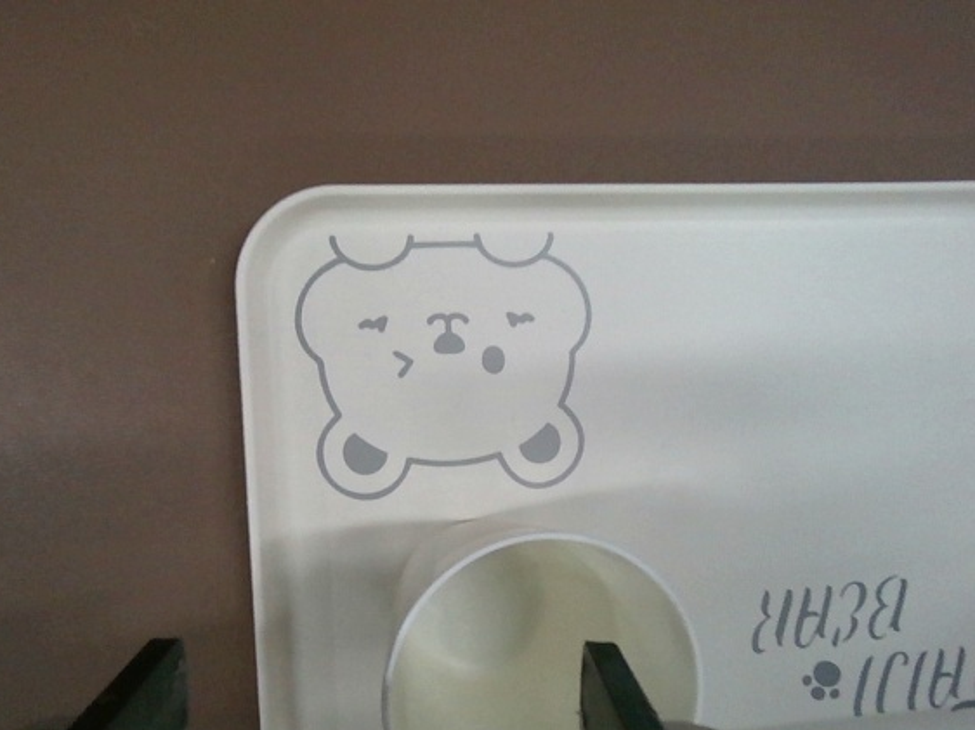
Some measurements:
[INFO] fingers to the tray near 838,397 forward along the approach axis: 0.10 m
